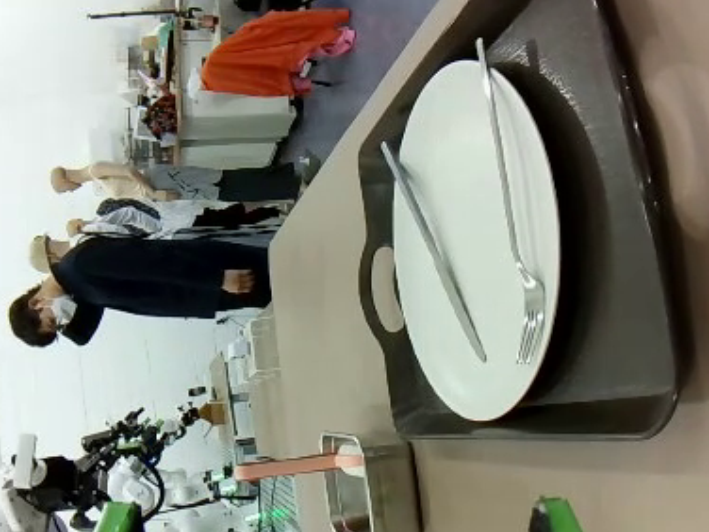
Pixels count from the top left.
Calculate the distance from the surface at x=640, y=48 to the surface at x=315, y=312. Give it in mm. 749mm
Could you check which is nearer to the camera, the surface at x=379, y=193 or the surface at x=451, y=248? The surface at x=451, y=248
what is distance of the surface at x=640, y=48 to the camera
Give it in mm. 332mm
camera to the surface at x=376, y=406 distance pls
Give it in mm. 780mm
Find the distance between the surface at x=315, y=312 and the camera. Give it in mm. 1025mm
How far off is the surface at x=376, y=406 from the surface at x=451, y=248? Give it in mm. 312mm
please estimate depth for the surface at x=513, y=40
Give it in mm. 440mm
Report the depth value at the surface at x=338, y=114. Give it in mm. 3673mm
